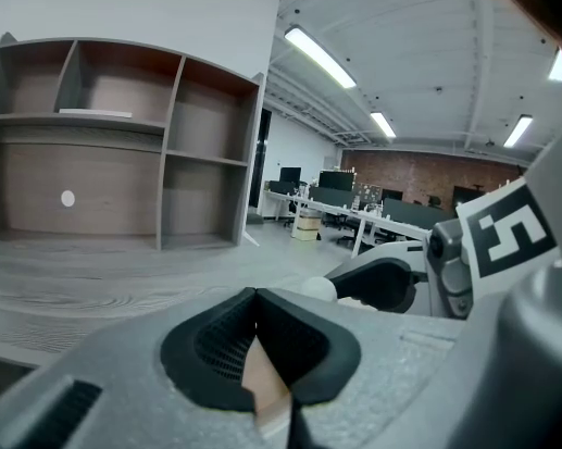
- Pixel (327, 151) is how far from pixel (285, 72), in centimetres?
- 305.9 centimetres
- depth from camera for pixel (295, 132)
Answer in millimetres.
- 3864 millimetres
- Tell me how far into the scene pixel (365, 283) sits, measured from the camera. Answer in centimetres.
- 15.9 centimetres
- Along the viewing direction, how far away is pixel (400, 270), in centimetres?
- 13.4 centimetres
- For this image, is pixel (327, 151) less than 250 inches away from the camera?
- yep
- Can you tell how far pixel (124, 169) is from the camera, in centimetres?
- 33.4 centimetres
